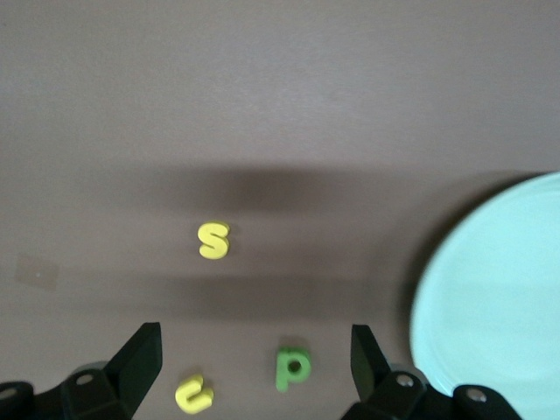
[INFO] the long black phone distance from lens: Not in the image.
